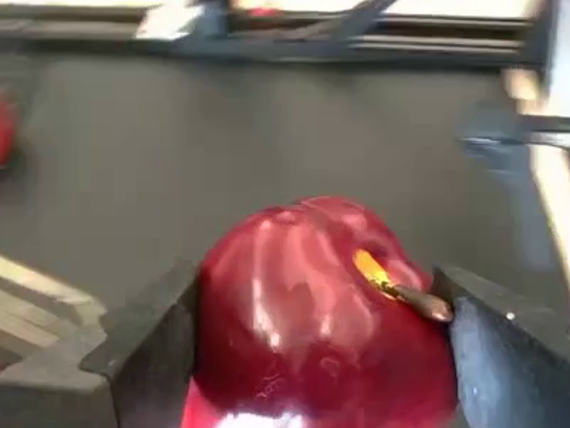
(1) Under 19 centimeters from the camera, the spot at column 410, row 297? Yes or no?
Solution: yes
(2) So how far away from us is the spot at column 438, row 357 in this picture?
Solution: About 9.4 centimeters from the camera.
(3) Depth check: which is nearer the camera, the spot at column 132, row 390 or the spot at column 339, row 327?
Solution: It's the spot at column 132, row 390.
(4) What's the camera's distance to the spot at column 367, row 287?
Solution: Roughly 9.3 centimeters.
